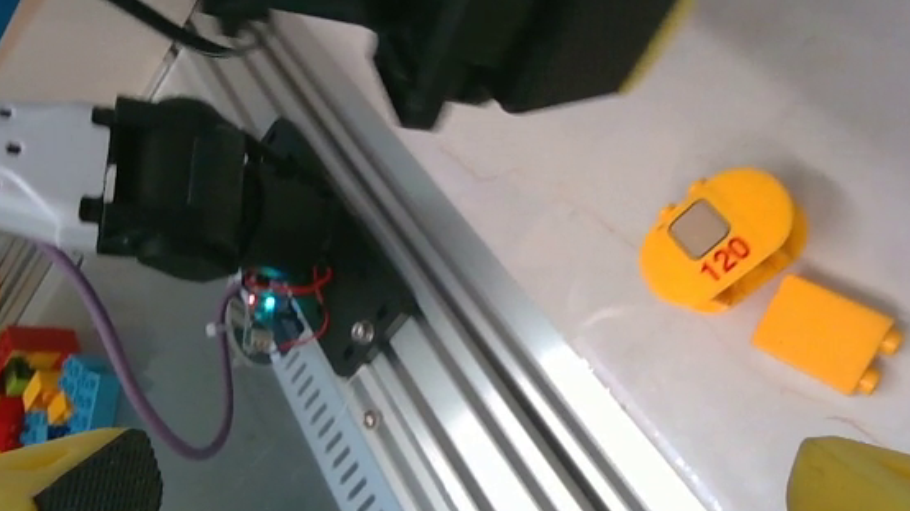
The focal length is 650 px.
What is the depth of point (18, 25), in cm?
53.2
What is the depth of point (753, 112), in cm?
28.1
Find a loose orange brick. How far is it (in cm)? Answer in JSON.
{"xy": [827, 332], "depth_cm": 23.4}
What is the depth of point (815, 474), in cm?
8.8
